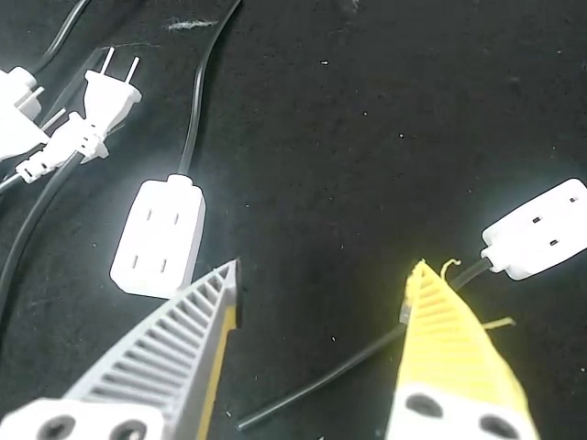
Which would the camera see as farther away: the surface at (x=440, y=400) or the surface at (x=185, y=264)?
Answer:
the surface at (x=185, y=264)
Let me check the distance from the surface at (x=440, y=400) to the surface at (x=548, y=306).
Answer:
approx. 0.151 m
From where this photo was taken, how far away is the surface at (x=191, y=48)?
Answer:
approx. 0.249 m
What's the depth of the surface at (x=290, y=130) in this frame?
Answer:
approx. 0.228 m
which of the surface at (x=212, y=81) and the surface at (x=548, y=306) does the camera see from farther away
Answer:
the surface at (x=212, y=81)
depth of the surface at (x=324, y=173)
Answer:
approx. 0.218 m
